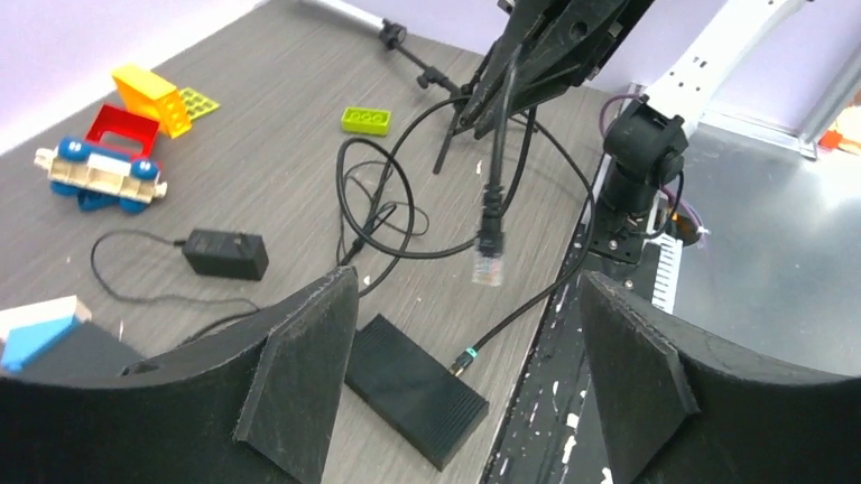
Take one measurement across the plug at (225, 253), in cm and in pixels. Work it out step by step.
Actual size ≈ 5.1 cm
Opposite edges: (223, 277), (227, 231)
Apparent size = √((227 − 223)² + (277 − 231)²) = 46 px
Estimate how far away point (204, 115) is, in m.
0.69
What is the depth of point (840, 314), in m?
0.56
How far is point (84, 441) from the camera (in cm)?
4.8
